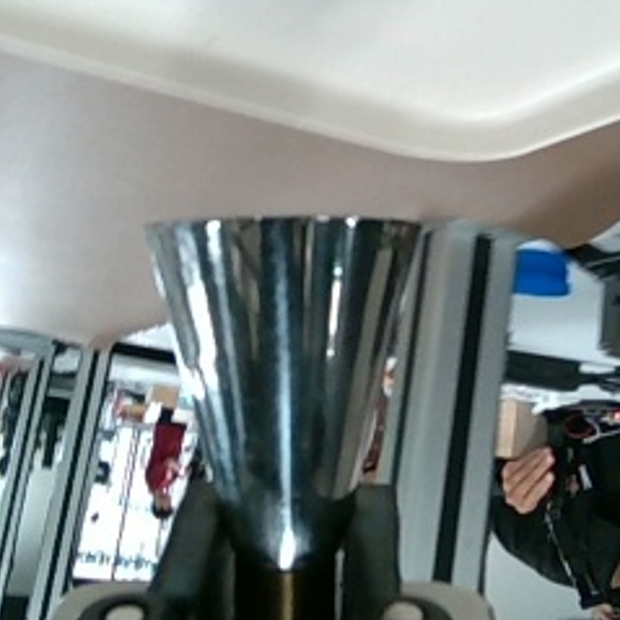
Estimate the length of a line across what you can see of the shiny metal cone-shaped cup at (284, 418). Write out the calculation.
Actual span ≈ 4.7 cm
Edges: (284, 219), (284, 569)
Span in the image = 569 - 219 = 350 px
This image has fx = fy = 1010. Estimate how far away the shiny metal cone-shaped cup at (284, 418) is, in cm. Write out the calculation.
Depth = focal length · actual span / span in the image = 1010 · 4.7 / 350 = 13.6 cm
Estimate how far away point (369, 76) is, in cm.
30.9
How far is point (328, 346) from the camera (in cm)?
13.1
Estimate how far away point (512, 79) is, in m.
0.295
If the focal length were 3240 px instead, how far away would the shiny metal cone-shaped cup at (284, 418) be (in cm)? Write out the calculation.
Depth = focal length · actual span / span in the image = 3240 · 4.7 / 350 = 43.5 cm
